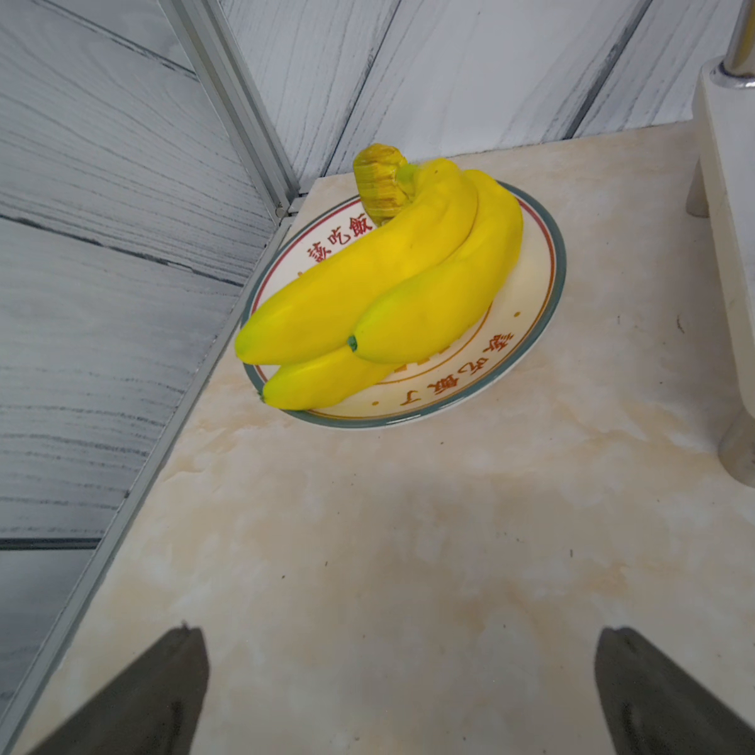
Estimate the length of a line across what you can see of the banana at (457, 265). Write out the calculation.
Physical size ≈ 10.9 cm
Edge pixels: (386, 364), (510, 193)
Size in the image = √((510 − 386)² + (364 − 193)²) = 211 px
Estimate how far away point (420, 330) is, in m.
0.19
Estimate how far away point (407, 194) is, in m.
0.27
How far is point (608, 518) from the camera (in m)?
0.17
